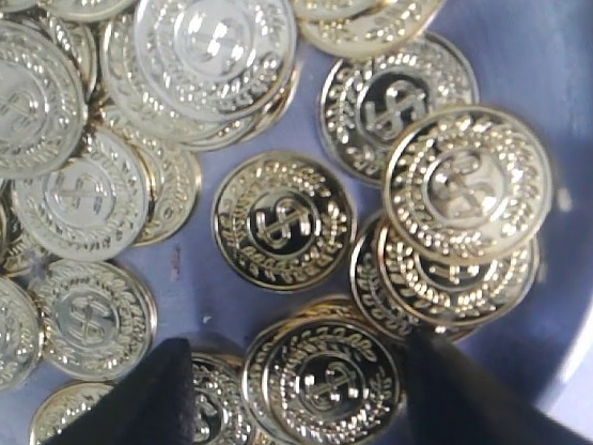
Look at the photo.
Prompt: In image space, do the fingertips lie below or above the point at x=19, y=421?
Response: above

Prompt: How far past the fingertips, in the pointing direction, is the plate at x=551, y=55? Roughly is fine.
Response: 1 centimetre

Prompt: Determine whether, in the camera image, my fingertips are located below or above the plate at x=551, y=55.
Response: below

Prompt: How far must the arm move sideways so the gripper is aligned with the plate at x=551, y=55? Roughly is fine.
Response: right 5 centimetres

